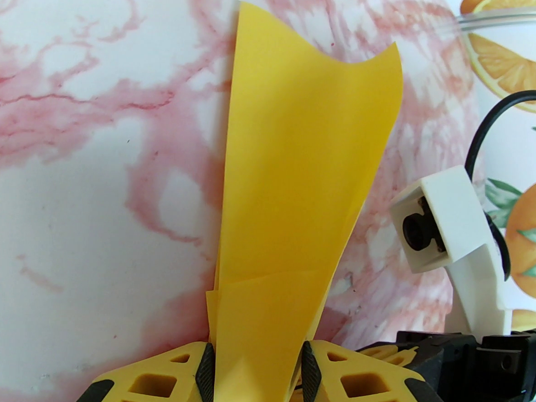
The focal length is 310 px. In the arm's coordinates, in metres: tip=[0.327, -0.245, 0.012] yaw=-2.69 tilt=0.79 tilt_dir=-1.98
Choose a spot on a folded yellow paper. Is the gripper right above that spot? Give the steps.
Folded yellow paper: pixel (301, 172)
Going straight down, the gripper lands at: (230, 339)
Gap right in the picture ≈ 0.031 m
Gap up in the picture ≈ 0.056 m
Picture right, in the arm's axes = (cos(yaw), sin(yaw)) = (cos(-2.69), sin(-2.69)) = (-0.900, -0.436)
Picture up, in the arm's axes = (-sin(yaw), cos(yaw)) = (0.436, -0.900)
Move = gap right × picture right + gap up × picture up = 0.031 × (-0.900, -0.436) + 0.056 × (0.436, -0.900) = (-0.003, -0.064) m
New position = tip + move = (0.327, -0.245) + (-0.003, -0.064) = (0.324, -0.309) m
Distance to move = √((-0.003)² + (-0.064)²) = 0.064 m
Lined up (within 0.02 m)? 0.064 ≥ 0.02, so no
